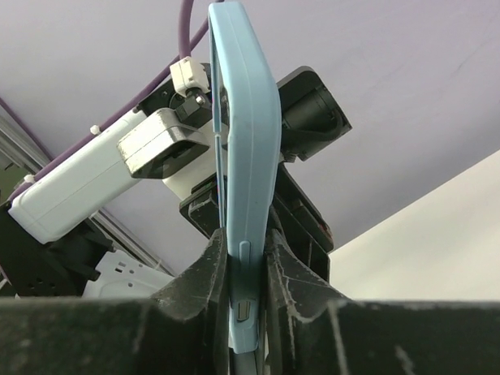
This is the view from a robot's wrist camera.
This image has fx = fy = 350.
Is the blue case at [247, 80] less than 7.1in from the gripper's fingertips? Answer yes or no.
yes
